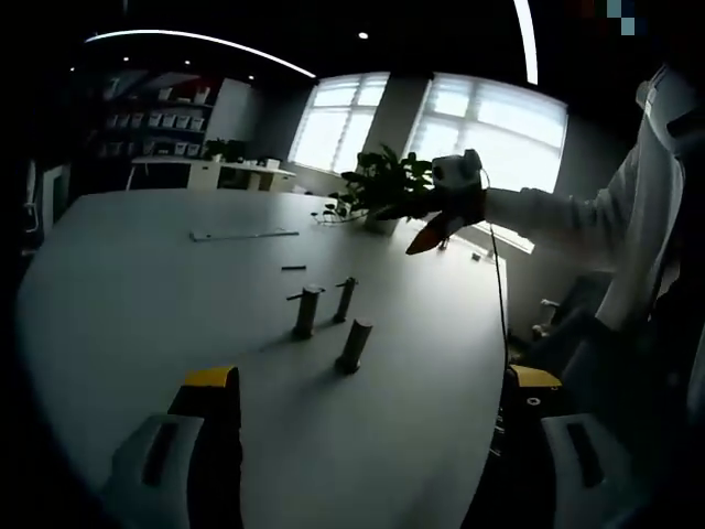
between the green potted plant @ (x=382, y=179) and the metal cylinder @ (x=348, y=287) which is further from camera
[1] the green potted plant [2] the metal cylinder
1
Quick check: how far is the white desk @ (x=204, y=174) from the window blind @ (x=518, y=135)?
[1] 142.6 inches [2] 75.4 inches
1
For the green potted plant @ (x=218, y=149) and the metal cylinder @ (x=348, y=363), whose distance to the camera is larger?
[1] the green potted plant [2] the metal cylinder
1
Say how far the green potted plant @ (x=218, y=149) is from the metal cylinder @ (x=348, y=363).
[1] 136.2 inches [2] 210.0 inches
1
